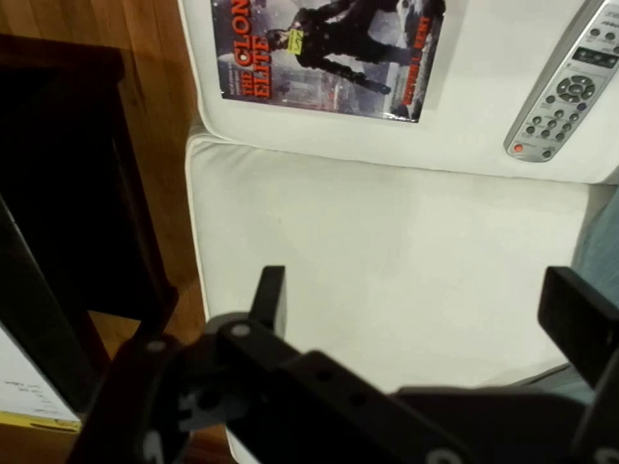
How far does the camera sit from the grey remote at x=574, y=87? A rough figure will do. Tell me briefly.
The depth is 377 mm.
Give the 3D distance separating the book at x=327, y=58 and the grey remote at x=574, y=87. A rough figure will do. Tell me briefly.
roughly 200 mm
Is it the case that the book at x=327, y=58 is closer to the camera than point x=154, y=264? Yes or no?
Yes
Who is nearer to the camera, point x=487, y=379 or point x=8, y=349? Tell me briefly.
Point x=487, y=379 is closer to the camera.
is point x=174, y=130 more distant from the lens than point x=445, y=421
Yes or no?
Yes
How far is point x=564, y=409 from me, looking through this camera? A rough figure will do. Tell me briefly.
Maybe 90 mm.
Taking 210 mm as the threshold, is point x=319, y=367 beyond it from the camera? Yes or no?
No
